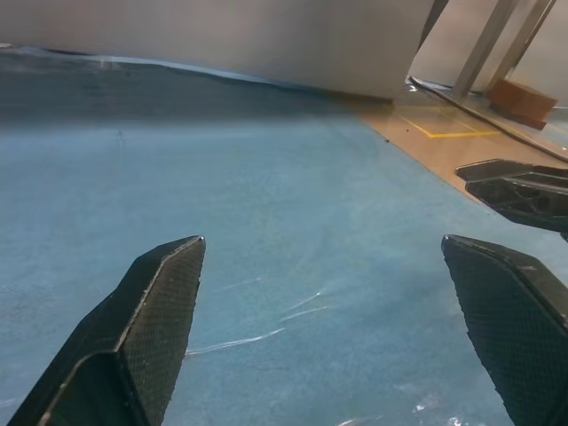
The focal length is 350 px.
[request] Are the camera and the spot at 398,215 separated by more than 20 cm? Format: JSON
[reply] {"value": true}
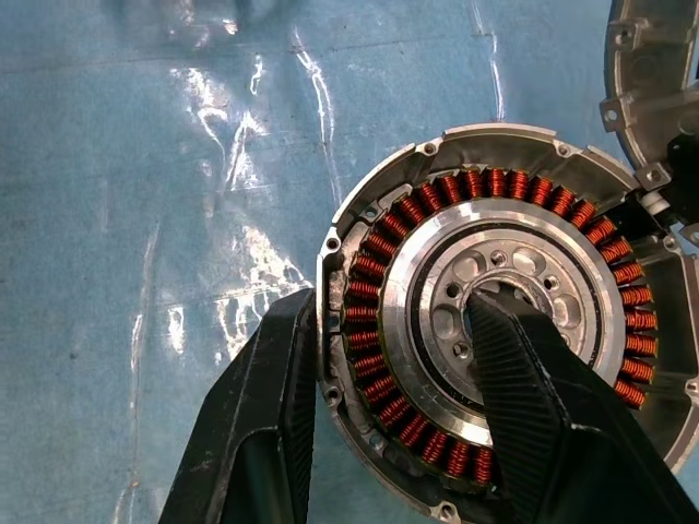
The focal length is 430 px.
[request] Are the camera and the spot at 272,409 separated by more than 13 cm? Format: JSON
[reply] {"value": false}
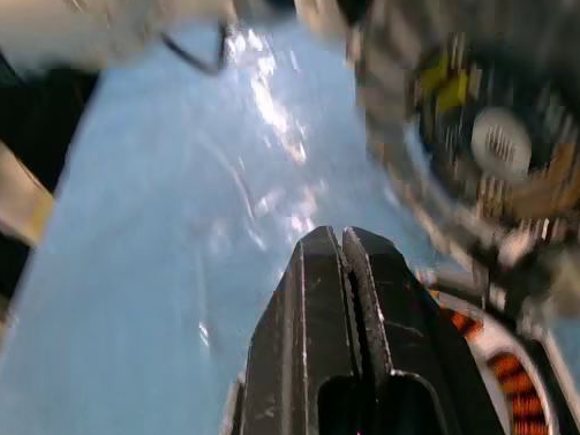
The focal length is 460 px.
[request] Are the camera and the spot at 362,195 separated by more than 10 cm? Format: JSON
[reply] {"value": true}
